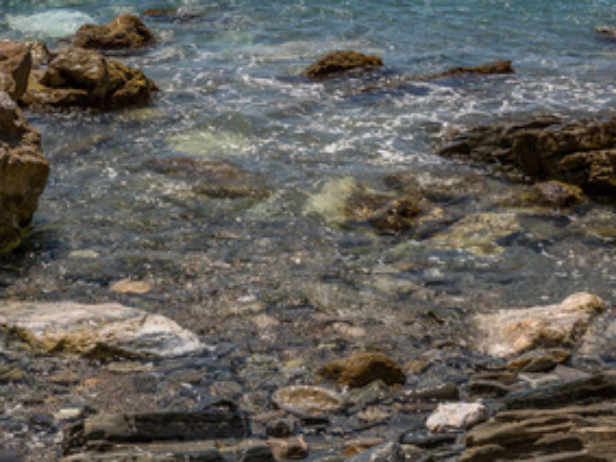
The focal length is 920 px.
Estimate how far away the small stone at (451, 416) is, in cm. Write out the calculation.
Endpoints: (426, 418), (486, 414)
Actual size ≈ 37.8 cm
Size in pixels = √((486 − 426)² + (418 − 414)²) = 60 px
Distance from the camera = focal length × actual size ÷ size in pixels = 920 × 37.8 ÷ 60 = 579.6 cm
